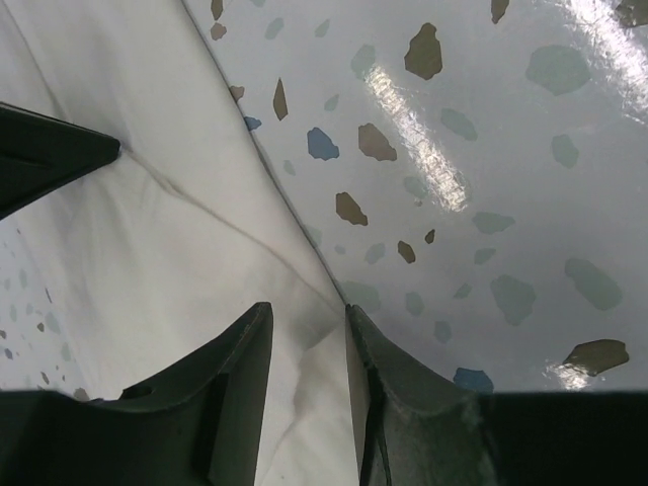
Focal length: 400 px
distant one of pixel [498, 198], pixel [70, 310]: pixel [70, 310]
pixel [603, 46] compared to pixel [366, 341], nearer: pixel [366, 341]
depth of pixel [347, 298]: 187 millimeters
pixel [622, 138] depth: 125 millimeters
pixel [277, 295] z-depth: 206 millimeters
